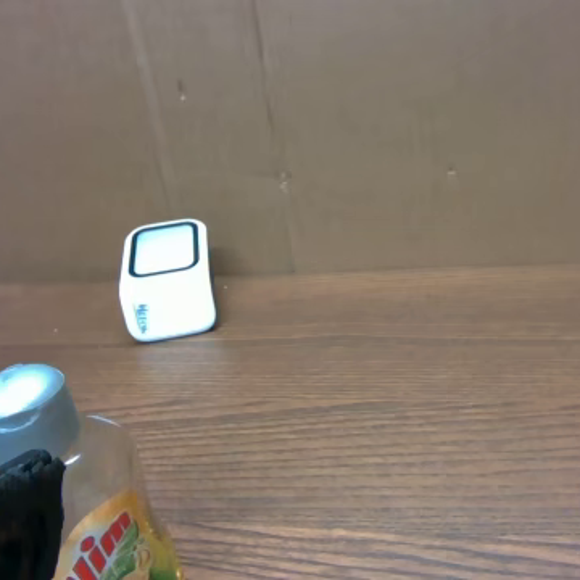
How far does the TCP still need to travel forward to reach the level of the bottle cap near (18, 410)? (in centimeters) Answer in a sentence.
Projected onto the approach axis, the distance from the fingertips to the bottle cap near (18, 410) comes to 7.4 cm.

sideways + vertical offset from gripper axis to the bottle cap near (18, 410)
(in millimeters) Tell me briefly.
Go 112 mm left and 43 mm down.

